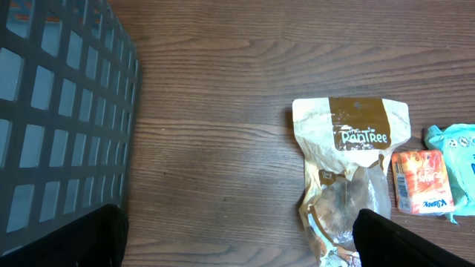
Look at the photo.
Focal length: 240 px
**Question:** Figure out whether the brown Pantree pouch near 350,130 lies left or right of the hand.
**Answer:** right

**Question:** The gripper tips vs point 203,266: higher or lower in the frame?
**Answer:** higher

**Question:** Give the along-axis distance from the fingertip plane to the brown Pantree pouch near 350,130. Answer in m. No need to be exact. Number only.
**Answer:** 0.18

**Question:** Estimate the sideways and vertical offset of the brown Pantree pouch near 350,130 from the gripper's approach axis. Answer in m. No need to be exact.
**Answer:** 0.13 right, then 0.04 down

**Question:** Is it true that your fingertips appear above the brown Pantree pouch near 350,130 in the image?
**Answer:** no

